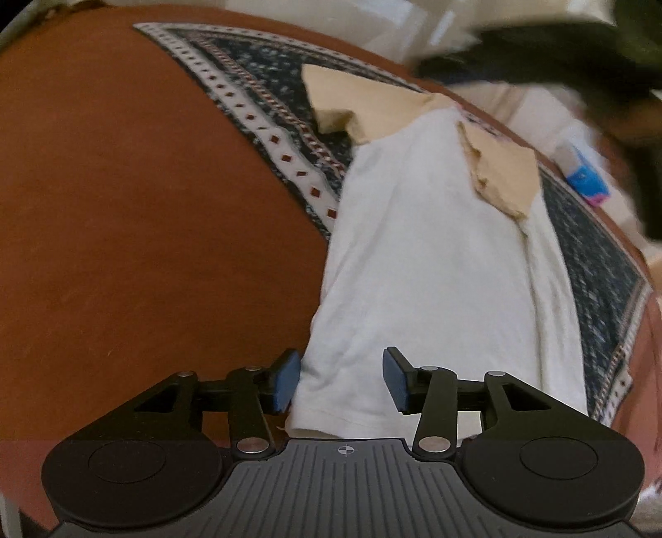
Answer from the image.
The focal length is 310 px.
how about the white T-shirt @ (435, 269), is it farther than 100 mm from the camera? Yes.
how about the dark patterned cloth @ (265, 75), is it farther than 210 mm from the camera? Yes.
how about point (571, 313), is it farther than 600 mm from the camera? No.
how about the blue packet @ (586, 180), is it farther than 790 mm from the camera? No.
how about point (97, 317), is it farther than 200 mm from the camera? No.
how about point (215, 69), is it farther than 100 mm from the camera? Yes.
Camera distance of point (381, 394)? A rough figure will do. 177 mm.
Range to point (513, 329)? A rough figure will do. 241 mm.
